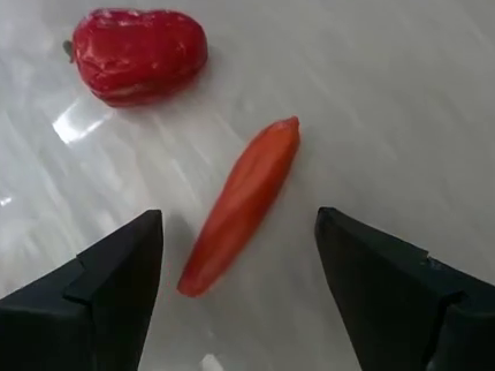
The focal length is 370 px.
In the gripper's frame, the thin orange carrot stick sits relative to its pointing line, up or down, at 1 cm up.
Viewed through the wrist-mounted camera, the red berry is displaced vertically from the gripper's boresight by 5 cm up.
Compared with the fingertips, the red berry sits off to the side by 3 cm left.
